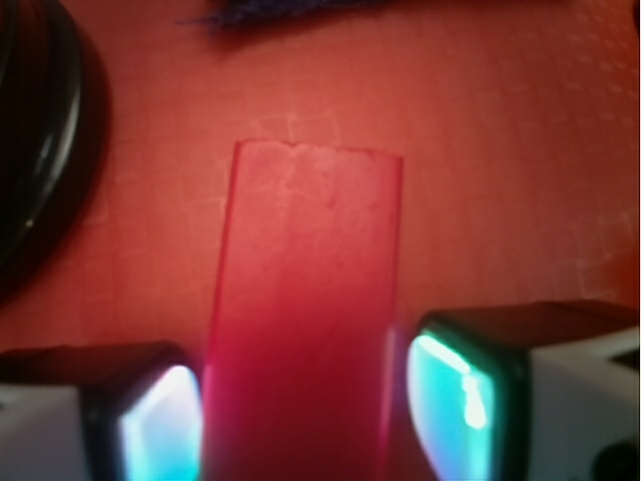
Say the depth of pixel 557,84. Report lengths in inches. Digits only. 3.0
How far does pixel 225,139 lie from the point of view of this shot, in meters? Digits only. 0.072
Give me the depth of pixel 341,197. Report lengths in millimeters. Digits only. 54
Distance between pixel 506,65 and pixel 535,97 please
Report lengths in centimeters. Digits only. 1.0
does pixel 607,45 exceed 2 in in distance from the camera yes
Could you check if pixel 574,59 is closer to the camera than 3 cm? no
